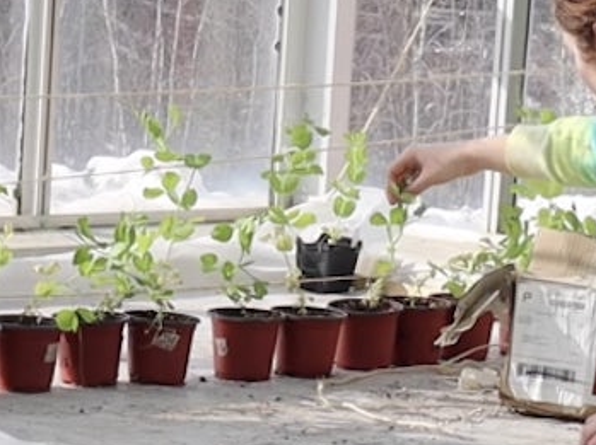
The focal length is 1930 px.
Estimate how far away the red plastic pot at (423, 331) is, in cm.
447.7
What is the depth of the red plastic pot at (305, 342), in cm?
426.2
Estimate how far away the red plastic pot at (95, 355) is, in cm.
402.0
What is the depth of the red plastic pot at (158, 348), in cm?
408.2
